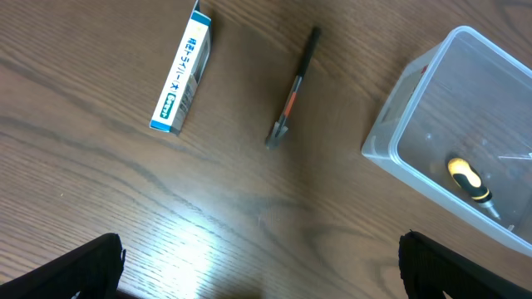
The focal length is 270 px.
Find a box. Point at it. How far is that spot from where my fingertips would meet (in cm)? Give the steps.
Where the fingertips would meet: at (265, 245), depth ≈ 9.5 cm
Box: at (176, 98), depth ≈ 28.4 cm
Forward = object depth − fingertip depth = 28.4 − 9.5 = 18.9 cm
Right of the fingertips ≈ -9.5 cm
Down from the fingertips ≈ -8.8 cm
Distance = √(forward² + right² + down²) = √(18.9² + (-9.5)² + (-8.8)²) = 22.9 cm
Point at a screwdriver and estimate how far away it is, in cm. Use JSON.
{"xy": [466, 177], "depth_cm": 38.8}
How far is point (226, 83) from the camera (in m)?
0.367
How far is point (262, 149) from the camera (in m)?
0.372
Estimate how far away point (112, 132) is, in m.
0.345
